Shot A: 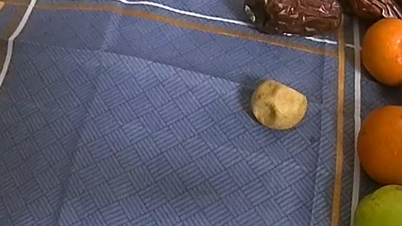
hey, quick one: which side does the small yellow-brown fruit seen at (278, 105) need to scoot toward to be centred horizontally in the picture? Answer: left
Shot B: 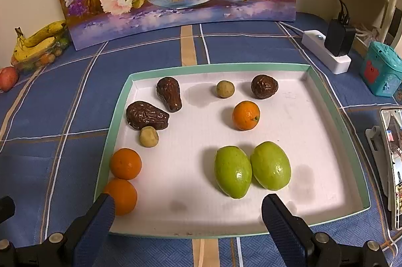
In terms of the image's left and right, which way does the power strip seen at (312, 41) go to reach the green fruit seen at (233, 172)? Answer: left
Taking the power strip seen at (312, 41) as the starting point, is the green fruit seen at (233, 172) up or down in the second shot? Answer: down
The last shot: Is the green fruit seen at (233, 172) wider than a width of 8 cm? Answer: Nope
